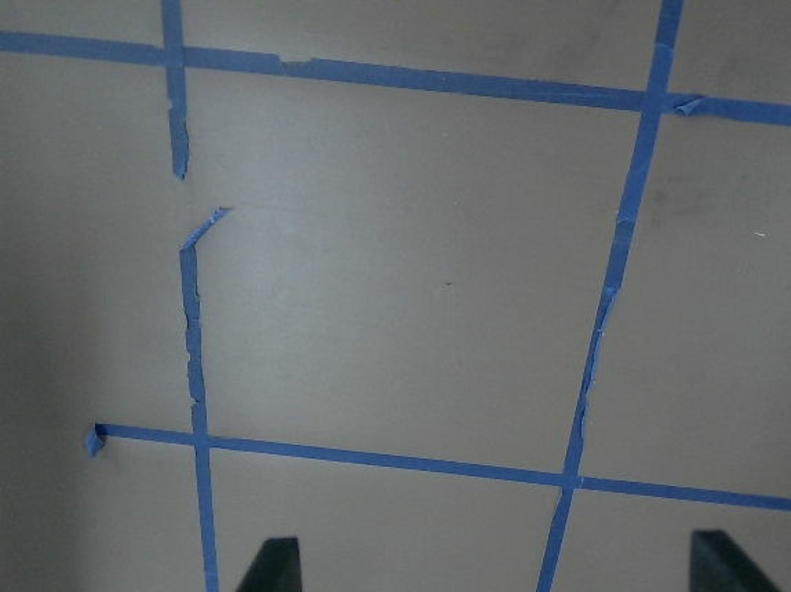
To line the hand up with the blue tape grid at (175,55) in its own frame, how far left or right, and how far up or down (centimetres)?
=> 15.0cm left, 17.3cm up
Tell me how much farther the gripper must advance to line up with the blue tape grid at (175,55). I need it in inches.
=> 7.1in
